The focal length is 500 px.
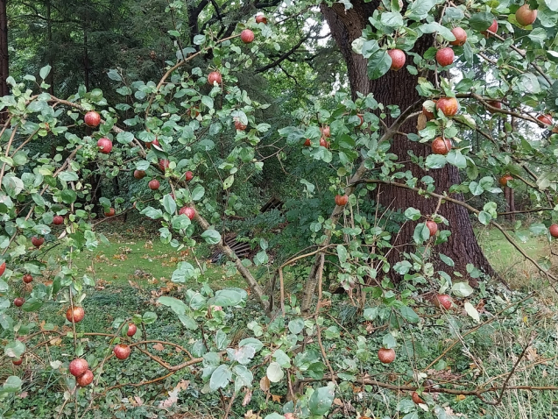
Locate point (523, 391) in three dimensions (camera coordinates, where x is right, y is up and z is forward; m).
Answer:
(1.29, -0.96, 2.68)

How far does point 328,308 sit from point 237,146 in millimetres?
1266

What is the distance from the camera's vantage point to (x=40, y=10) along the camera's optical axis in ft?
36.2

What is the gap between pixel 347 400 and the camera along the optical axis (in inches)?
97.7

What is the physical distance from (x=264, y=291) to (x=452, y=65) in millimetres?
2738

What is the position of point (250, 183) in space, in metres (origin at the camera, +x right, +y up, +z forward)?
(-0.35, 0.31, 6.10)

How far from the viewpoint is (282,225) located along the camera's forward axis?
4760mm

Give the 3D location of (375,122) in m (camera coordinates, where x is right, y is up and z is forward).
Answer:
(0.38, 0.35, 2.05)

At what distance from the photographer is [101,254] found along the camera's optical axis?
6.59 metres

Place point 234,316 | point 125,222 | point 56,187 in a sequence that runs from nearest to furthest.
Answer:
1. point 56,187
2. point 234,316
3. point 125,222

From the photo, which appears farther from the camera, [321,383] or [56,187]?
[321,383]

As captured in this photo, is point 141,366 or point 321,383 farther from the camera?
point 141,366

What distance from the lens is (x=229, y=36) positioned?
6.97 feet

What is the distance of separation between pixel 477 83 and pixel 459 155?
0.39 meters

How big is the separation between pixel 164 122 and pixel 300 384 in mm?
1286

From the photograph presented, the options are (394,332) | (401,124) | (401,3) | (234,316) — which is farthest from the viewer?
(234,316)

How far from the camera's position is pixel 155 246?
27.8 ft

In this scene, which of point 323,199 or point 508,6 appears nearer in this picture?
point 508,6

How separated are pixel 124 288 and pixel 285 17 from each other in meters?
3.44

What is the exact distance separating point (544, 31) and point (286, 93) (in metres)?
8.85

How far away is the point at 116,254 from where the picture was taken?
732cm

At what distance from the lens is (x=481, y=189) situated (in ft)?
5.90

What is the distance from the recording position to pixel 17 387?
4.09 feet
